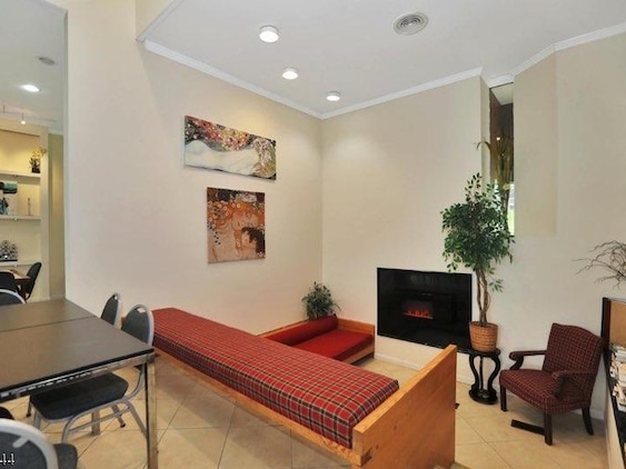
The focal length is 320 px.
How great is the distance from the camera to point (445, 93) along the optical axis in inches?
135

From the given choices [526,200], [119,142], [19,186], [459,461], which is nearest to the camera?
[526,200]

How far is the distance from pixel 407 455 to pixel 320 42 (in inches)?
121

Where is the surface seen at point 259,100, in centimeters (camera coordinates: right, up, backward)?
(-64, 159, -380)

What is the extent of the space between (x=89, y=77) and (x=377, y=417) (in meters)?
3.16

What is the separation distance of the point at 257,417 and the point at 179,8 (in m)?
3.18

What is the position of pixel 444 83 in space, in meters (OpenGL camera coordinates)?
(1.39, 1.61, -3.43)

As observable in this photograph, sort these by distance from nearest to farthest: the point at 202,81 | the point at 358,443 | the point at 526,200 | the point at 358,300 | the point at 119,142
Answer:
the point at 358,443, the point at 526,200, the point at 119,142, the point at 202,81, the point at 358,300

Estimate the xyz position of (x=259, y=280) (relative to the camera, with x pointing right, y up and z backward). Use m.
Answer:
(-0.64, -0.55, -3.82)

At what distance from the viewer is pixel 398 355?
3.80m

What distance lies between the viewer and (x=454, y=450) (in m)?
1.96

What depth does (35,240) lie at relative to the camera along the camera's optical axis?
538cm

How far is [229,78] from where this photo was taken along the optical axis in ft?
11.4

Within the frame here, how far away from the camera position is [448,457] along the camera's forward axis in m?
1.88

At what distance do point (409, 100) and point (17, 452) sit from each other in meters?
4.04

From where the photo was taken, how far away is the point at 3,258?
16.4 ft

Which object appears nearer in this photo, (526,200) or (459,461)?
(526,200)

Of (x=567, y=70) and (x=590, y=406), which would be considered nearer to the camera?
(x=567, y=70)

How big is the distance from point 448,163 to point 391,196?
722mm

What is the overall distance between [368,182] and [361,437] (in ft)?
10.6

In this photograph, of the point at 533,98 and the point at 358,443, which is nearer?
the point at 358,443

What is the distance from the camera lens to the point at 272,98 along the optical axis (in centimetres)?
393

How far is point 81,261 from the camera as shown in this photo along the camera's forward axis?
8.34 feet
